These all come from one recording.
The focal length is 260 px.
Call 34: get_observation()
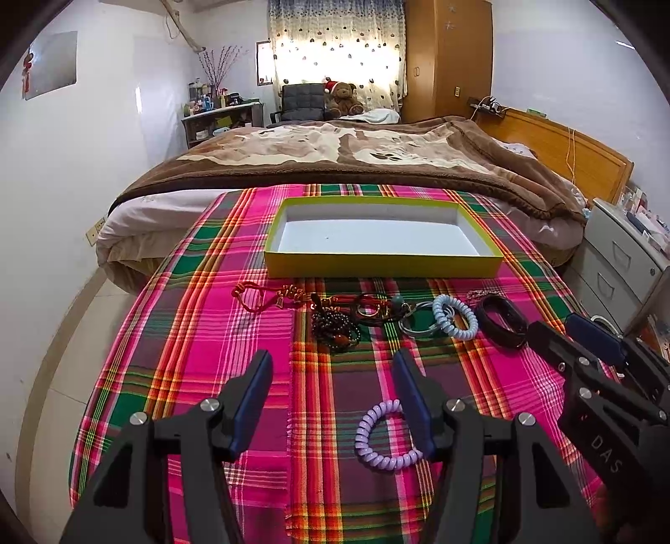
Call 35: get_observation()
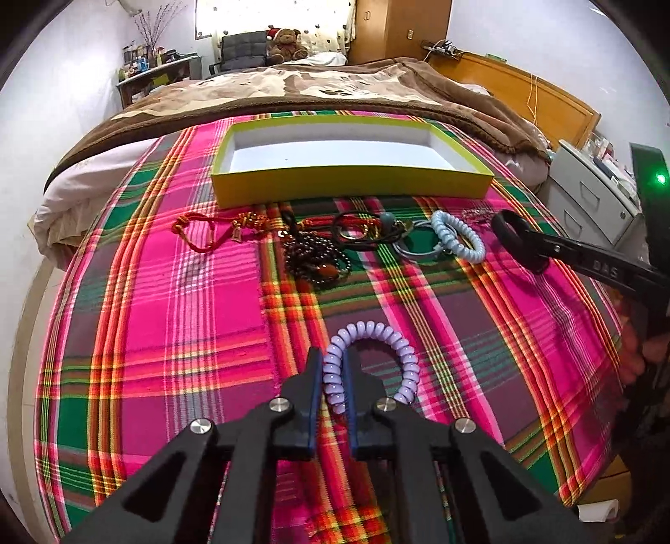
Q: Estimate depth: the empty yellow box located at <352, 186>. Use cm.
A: 20.6 cm
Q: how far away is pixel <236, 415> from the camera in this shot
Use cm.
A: 10.8 cm
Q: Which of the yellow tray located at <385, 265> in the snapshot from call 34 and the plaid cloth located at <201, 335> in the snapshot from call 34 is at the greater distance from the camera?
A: The yellow tray
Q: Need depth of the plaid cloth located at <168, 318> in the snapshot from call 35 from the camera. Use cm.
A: 13.5 cm
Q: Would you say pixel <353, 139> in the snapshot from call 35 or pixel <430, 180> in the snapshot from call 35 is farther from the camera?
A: Pixel <353, 139> in the snapshot from call 35
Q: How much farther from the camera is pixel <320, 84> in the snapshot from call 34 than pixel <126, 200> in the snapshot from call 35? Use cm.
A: 172.1 cm
